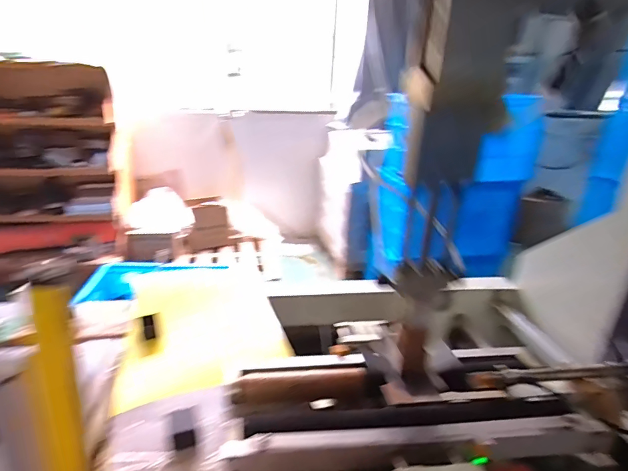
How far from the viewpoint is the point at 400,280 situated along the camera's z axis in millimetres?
599

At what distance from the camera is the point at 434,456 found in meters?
0.593

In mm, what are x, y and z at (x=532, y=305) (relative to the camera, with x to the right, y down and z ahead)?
(583, 188, 1163)

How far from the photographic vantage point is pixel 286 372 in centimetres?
70.7

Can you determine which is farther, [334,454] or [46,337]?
[334,454]

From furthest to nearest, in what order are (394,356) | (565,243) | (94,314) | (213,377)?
1. (94,314)
2. (565,243)
3. (213,377)
4. (394,356)

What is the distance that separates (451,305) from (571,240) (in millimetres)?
332

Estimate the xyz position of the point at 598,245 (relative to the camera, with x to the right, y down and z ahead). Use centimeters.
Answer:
(59.3, 2.1, 91.9)

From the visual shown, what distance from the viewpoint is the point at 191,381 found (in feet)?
2.733

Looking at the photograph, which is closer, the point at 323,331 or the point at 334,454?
the point at 334,454

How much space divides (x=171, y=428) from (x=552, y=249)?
97.0 cm

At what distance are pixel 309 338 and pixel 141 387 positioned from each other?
384 mm

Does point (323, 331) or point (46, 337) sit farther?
point (323, 331)

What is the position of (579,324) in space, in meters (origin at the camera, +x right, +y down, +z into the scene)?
(0.627, 0.212, 1.037)

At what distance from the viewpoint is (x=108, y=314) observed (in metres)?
1.394

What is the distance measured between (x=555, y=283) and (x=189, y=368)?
0.908 meters

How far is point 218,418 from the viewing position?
640 mm

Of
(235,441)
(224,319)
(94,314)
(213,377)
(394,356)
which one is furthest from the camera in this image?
(94,314)

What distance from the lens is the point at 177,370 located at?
843 millimetres

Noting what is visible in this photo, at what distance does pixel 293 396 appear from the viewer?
70.1 centimetres

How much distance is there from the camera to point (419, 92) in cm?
50.6

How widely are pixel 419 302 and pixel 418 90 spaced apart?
291 millimetres

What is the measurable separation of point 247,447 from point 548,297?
35.22 inches
